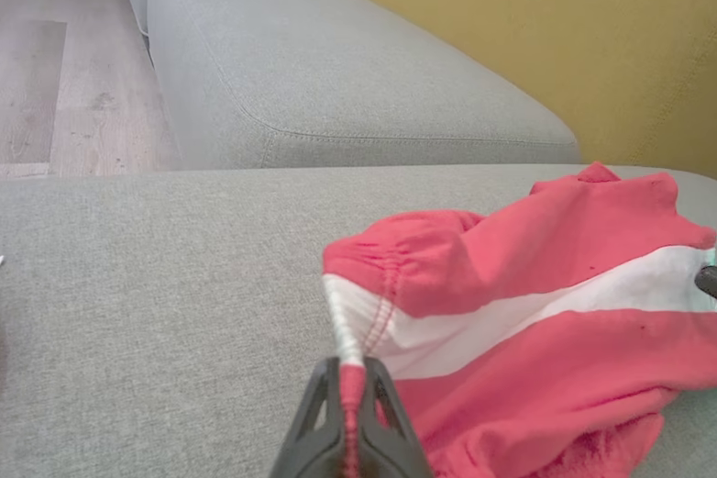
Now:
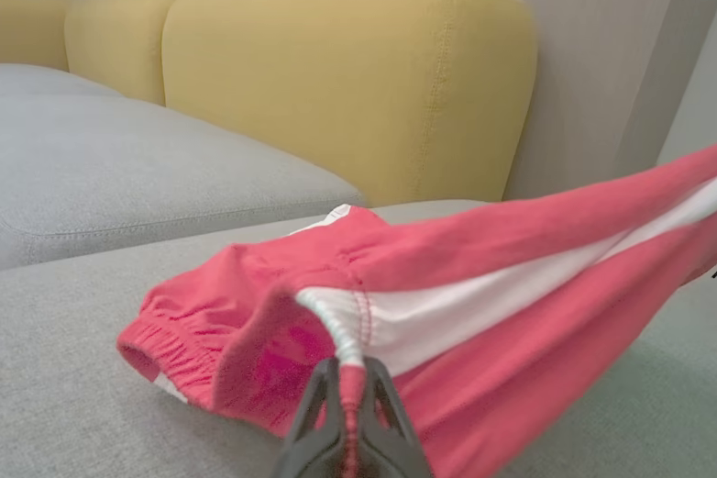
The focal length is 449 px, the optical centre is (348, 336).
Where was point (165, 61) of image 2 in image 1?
out of view
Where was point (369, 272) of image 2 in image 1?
moved
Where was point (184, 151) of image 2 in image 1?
[407, 59]
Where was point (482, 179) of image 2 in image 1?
[715, 152]
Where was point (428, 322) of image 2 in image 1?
moved
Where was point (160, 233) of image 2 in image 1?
[385, 149]
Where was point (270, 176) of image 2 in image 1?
[493, 105]
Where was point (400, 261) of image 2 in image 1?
moved
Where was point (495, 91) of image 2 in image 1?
out of view
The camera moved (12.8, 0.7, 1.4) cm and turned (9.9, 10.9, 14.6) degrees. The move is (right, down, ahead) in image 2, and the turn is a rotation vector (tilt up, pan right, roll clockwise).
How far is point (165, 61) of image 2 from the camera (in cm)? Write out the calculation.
Match in image 1: out of view, so can't triangulate
Estimated depth ~ 137.8 cm
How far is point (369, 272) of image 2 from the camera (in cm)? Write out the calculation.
Match in image 1: it moved, so can't triangulate
Estimated depth ~ 10.5 cm
